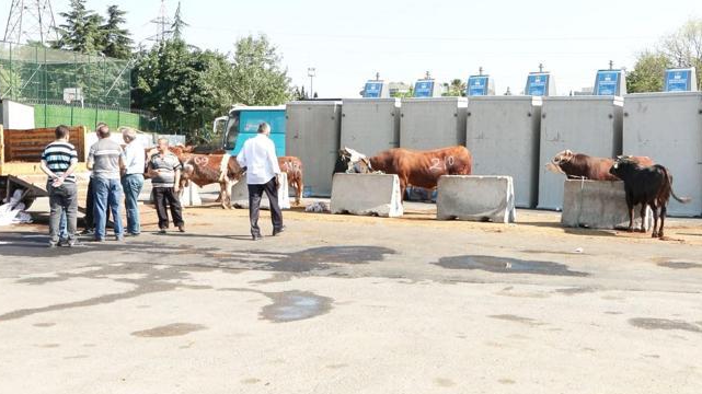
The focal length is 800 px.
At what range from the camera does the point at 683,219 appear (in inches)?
749

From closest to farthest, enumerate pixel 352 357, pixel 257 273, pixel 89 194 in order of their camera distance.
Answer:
pixel 352 357
pixel 257 273
pixel 89 194

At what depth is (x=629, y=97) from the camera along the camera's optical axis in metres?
20.3

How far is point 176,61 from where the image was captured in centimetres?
5748

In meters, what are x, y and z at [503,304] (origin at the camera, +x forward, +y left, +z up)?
(7.79, -1.48, -1.05)

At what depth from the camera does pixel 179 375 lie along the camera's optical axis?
5.28 meters

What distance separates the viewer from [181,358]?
5.72 metres

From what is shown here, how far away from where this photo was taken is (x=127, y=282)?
901cm

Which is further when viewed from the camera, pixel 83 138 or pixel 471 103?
pixel 471 103

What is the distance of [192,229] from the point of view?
15.2 meters

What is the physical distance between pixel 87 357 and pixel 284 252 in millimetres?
6122

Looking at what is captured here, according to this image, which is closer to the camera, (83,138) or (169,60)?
(83,138)

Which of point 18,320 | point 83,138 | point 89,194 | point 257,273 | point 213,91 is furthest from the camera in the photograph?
point 213,91

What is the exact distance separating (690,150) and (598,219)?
495 cm

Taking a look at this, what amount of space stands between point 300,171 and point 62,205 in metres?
8.76

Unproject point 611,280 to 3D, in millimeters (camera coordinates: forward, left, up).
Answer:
(9463, -3067, -985)

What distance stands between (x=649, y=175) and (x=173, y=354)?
452 inches

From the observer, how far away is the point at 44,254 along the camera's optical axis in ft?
37.8

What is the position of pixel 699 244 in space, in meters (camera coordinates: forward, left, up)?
(13.56, -5.86, -0.80)

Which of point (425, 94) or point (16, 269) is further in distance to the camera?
point (425, 94)

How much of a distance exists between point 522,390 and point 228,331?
2.61 meters

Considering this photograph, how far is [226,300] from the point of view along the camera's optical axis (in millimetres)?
7944

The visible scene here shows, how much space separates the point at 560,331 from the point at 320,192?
18.5m
